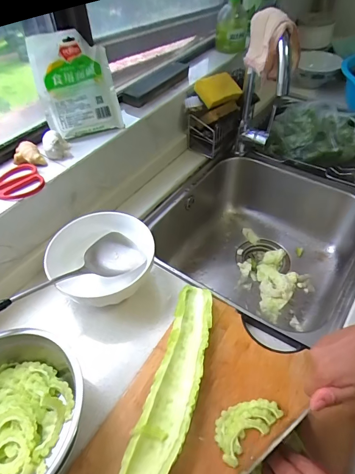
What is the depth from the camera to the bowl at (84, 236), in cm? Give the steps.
Edges: (43, 259), (153, 259)
Actual size parallel to the image plane ≈ 18.9 cm
Size in the image = 153 − 43 = 110 px
Focal length ≈ 330 px
Distance from the camera = focal length × actual size / size in the image = 330 × 18.9 / 110 = 56.7 cm
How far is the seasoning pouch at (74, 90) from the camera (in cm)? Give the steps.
Edges: (61, 30), (87, 134)
Actual size parallel to the image plane ≈ 19.8 cm
Size in the image = √((87 − 61)² + (134 − 30)²) = 107 px
Distance from the camera = focal length × actual size / size in the image = 330 × 19.8 / 107 = 61.1 cm
